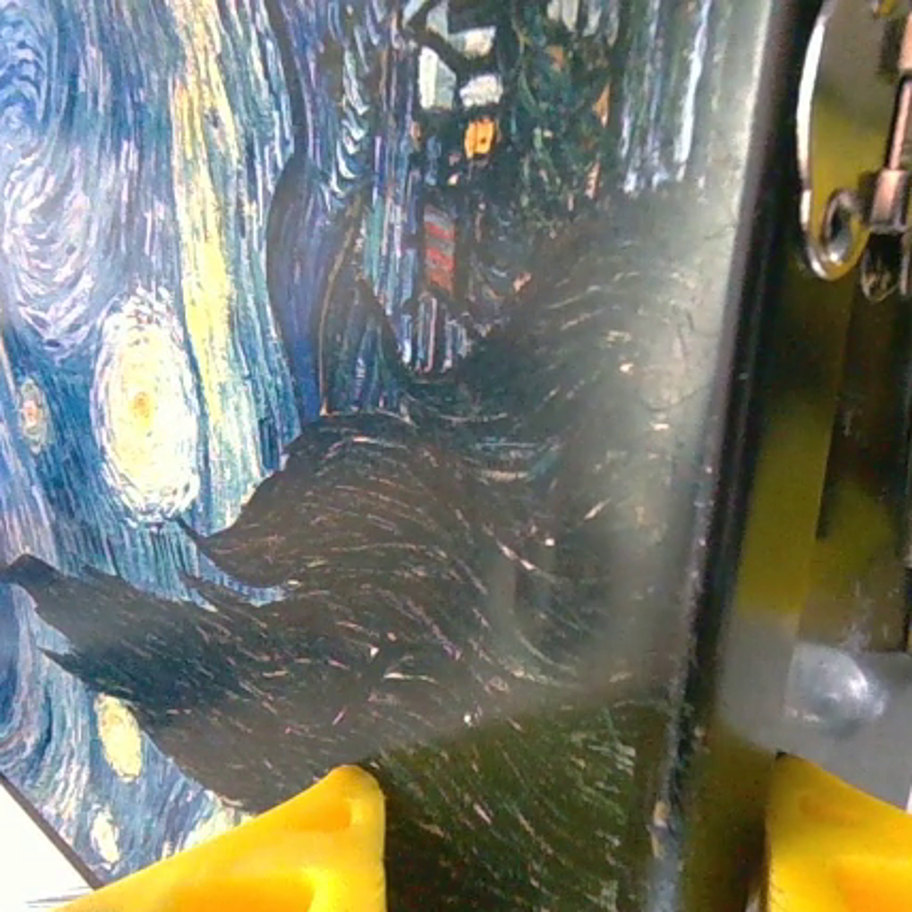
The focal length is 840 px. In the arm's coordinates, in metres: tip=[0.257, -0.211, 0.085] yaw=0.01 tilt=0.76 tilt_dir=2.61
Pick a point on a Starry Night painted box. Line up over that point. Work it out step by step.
Starry Night painted box: pixel (337, 303)
Where the gripper would land: (583, 817)
Gap right in the image ≈ -0.011 m
Gap up in the image ≈ 0.055 m
Image right, in the arm's axes = (cos(yaw), sin(yaw)) = (cos(0.01), sin(0.01)) = (1.000, 0.010)
Image up, in the arm's axes = (-sin(yaw), cos(yaw)) = (-0.010, 1.000)
Move = gap right × image right + gap up × image up = -0.011 × (1.000, 0.010) + 0.055 × (-0.010, 1.000) = (-0.012, 0.055) m
Goal = tip + move = (0.257, -0.211) + (-0.012, 0.055) = (0.245, -0.156) m
Distance to move = √((-0.012)² + 0.055²) = 0.056 m
Lined up to begin with (within 0.02 m)? 0.056 ≥ 0.02, so no
